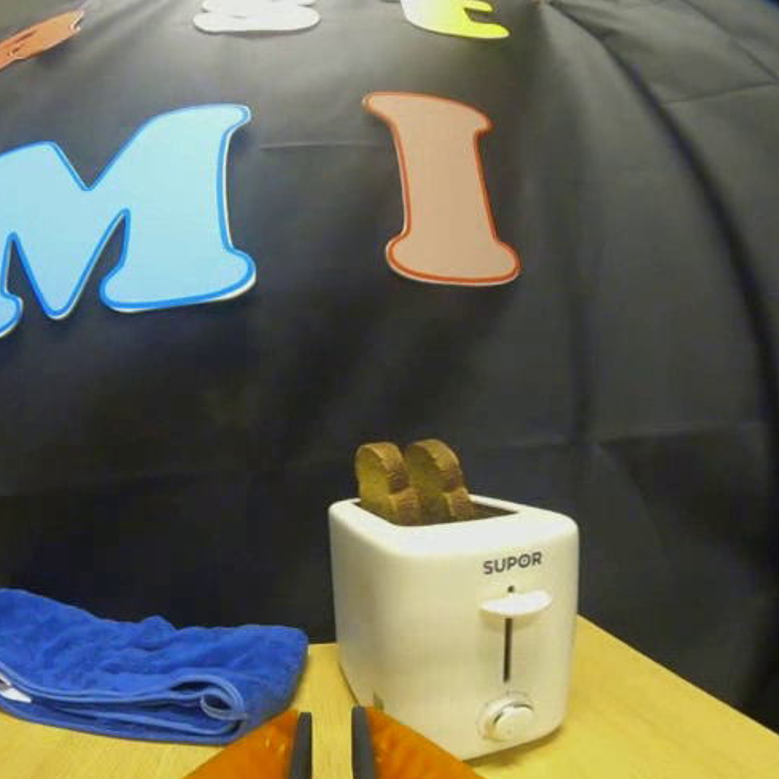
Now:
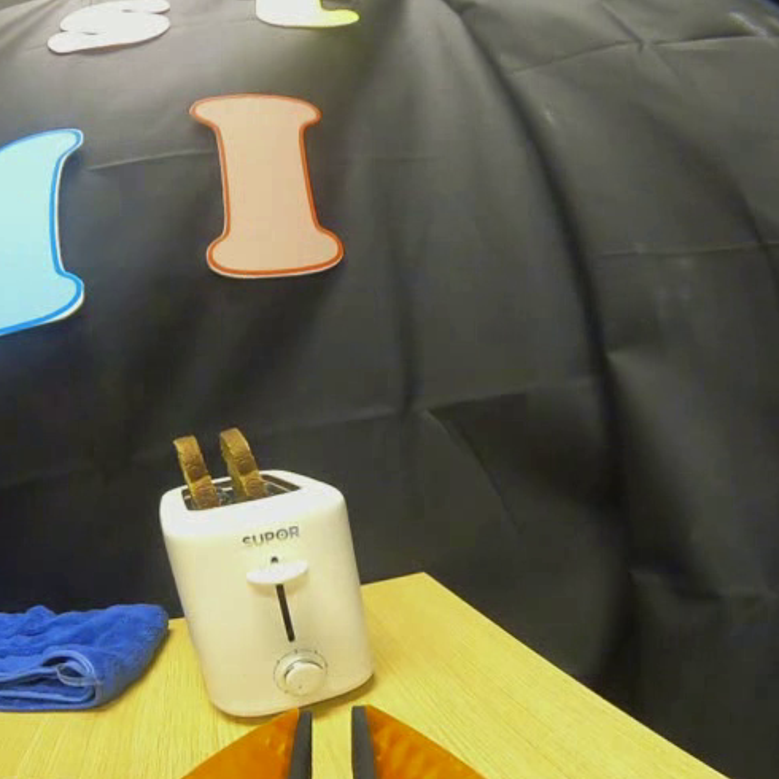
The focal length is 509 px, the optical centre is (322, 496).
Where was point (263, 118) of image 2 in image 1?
[436, 119]
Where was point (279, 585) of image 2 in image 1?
[510, 619]
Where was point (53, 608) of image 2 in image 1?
[173, 620]
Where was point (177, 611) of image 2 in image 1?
[323, 636]
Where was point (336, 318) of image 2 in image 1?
[509, 336]
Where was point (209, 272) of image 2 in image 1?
[387, 270]
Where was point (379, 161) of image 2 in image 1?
[550, 178]
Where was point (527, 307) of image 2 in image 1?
[701, 341]
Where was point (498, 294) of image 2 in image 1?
[673, 326]
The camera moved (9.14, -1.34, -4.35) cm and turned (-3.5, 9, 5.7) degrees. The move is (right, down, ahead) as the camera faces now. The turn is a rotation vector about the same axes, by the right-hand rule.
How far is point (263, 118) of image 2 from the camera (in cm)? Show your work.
Same point in image 1: (436, 119)
Lens distortion: too large to triangulate
Depth by eye ≈ 48.0 cm
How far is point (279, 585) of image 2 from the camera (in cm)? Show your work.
Same point in image 1: (510, 619)
Lens distortion: too large to triangulate
Depth by eye ≈ 31.5 cm
